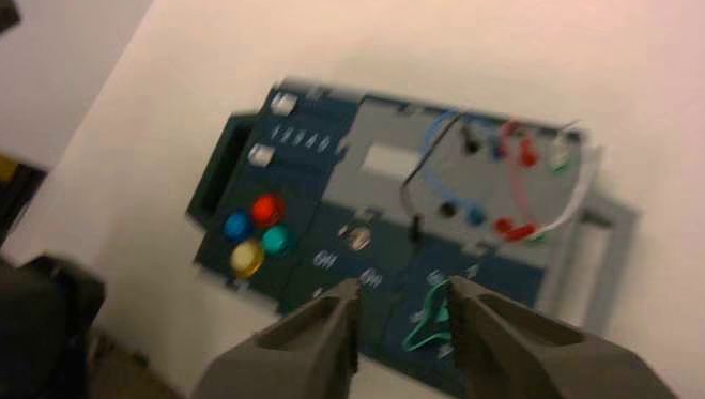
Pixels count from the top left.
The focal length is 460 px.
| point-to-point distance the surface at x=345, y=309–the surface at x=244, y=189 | 35.7 centimeters |
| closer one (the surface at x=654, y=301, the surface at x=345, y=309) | The surface at x=345, y=309 |
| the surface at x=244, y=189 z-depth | 44.9 centimeters |
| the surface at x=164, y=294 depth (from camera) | 56.6 centimeters |
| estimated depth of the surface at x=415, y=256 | 35.8 centimeters |
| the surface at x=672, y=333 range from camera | 33.8 centimeters |
